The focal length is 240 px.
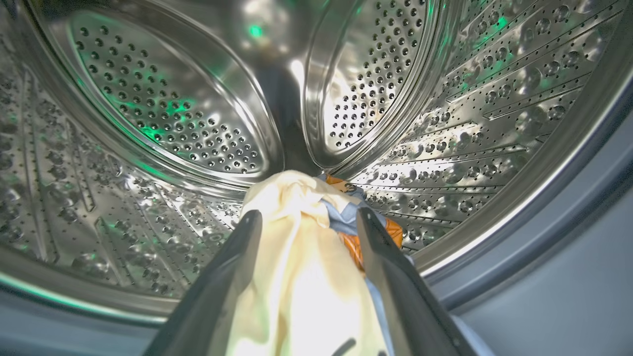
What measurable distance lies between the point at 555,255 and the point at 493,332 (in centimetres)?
5.2

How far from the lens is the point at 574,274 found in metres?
0.112

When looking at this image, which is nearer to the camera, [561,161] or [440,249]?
[561,161]

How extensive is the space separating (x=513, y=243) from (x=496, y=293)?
3.1cm

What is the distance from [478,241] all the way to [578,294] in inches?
2.18

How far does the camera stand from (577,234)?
0.118 metres

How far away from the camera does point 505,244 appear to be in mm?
143

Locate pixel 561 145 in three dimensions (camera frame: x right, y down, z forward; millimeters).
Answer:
(146, -16, 138)

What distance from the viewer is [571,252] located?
0.118 metres

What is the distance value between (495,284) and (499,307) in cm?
1.2

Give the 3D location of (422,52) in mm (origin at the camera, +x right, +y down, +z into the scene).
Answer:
(141, -159, 319)

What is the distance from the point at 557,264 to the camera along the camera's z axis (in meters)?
0.120

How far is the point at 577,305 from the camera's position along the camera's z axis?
0.346 ft

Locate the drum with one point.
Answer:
(173, 98)

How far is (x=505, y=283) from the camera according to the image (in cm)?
13.3

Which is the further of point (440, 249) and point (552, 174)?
point (440, 249)

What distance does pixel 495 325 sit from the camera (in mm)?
125
